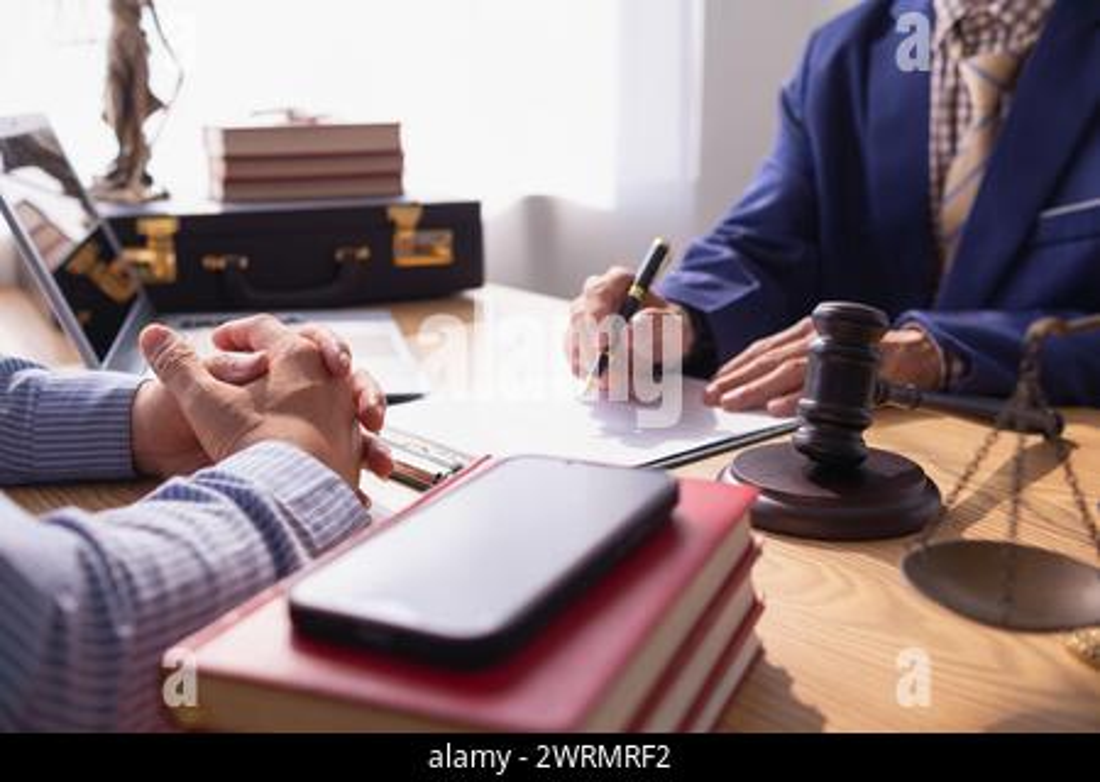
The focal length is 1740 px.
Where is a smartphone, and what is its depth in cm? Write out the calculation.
Location: (482, 560)
Edges: (301, 629), (673, 482)
Size in pixels = √((673 − 301)² + (629 − 482)²) = 400 px
Physical size ≈ 15.0 cm
Distance = focal length × physical size / size in pixels = 1740 × 15.0 / 400 = 65.2 cm
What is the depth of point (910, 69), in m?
1.286
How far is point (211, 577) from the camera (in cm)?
70.7
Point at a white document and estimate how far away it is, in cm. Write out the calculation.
Location: (580, 428)
Edges: (389, 423), (785, 428)
Size in pixels = √((785 − 389)² + (428 − 423)²) = 396 px
Physical size ≈ 22.8 cm
Distance = focal length × physical size / size in pixels = 1740 × 22.8 / 396 = 100.2 cm
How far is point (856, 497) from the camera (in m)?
0.852
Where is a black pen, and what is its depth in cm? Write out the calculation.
Location: (631, 306)
Edges: (585, 392), (663, 240)
Size in pixels = √((663 − 585)² + (392 − 240)²) = 171 px
Physical size ≈ 11.0 cm
Distance = focal length × physical size / size in pixels = 1740 × 11.0 / 171 = 111.9 cm
